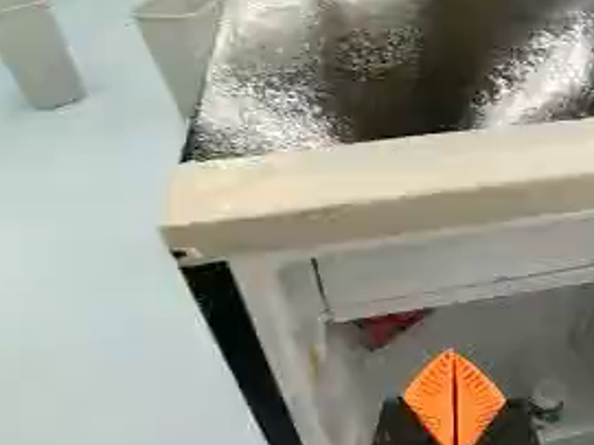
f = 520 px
Which sits in front relative to the camera, point (338, 395) or point (99, 321)? Reply in plain English. The closer one is point (338, 395).
What's the camera depth reading for point (193, 375)? Reply in plain English. 1.245 metres or so.
Tell me the distance from the camera to point (106, 88). Reply in plain English. Looks like 2.701 metres.
distance camera point (373, 58)
Reply in plain English. Somewhere near 0.354 metres.
Find the depth of point (187, 198). Reply in plain English. That's 0.256 metres.
So how far away from us is point (272, 207) in this picture? Reply in plain English. It's roughly 0.238 metres from the lens.
